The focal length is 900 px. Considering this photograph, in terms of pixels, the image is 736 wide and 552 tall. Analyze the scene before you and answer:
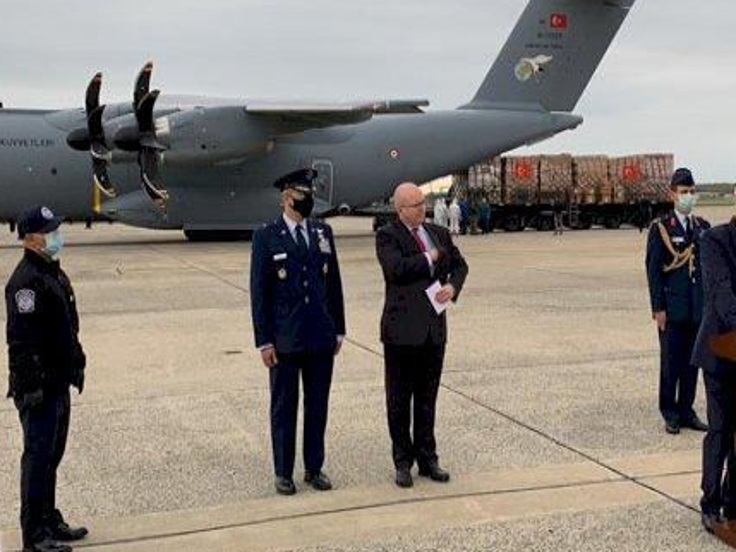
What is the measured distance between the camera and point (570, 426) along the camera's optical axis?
655cm

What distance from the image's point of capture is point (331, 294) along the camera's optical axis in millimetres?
5601

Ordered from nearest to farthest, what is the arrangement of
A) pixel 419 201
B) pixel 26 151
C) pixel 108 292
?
pixel 419 201, pixel 108 292, pixel 26 151

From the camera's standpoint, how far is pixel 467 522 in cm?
471

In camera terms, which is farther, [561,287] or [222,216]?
[222,216]

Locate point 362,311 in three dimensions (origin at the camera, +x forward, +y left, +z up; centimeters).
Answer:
(1271, 7, -50)

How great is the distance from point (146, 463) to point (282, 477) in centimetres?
111

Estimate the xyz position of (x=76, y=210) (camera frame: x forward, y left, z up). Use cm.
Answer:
(2506, 801, 181)

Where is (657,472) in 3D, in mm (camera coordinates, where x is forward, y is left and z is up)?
(5441, -1792, -1214)

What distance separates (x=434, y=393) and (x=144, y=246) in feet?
76.4

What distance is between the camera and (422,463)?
548 cm

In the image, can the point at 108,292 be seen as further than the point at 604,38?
No

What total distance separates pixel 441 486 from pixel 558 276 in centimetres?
1219

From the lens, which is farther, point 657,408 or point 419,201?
point 657,408

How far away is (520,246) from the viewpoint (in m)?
26.2

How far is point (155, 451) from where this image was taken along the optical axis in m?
6.16

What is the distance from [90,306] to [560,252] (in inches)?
525

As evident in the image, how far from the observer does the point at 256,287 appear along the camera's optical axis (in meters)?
5.40

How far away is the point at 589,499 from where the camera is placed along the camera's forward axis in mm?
4961

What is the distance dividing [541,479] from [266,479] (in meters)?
1.69

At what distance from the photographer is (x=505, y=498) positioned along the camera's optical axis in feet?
16.6

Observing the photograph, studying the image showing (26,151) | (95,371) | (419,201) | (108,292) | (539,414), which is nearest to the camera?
(419,201)

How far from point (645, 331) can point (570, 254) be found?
1217 cm
